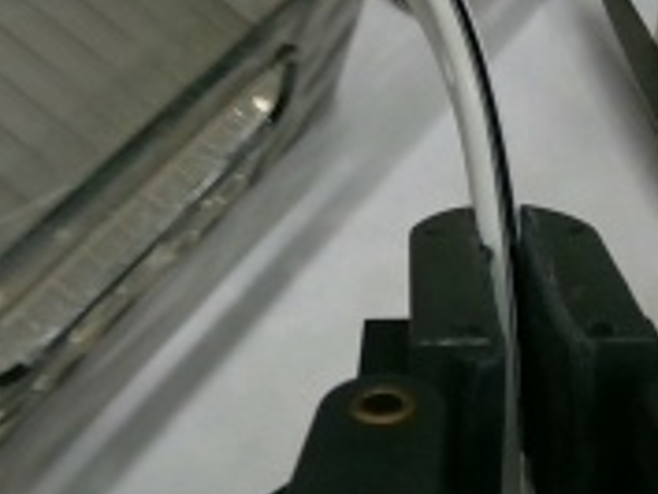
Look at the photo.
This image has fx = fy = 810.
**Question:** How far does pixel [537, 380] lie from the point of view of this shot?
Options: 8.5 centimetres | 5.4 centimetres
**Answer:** 8.5 centimetres

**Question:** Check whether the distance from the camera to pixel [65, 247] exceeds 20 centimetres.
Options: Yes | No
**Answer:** No

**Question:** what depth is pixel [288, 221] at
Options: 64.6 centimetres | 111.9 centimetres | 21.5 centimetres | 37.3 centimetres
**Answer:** 21.5 centimetres

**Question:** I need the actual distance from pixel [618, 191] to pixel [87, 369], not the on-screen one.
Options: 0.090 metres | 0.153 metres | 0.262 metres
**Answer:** 0.153 metres

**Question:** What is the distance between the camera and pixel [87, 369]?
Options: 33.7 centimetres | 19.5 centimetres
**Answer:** 19.5 centimetres

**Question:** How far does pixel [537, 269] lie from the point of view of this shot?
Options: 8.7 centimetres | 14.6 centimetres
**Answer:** 8.7 centimetres

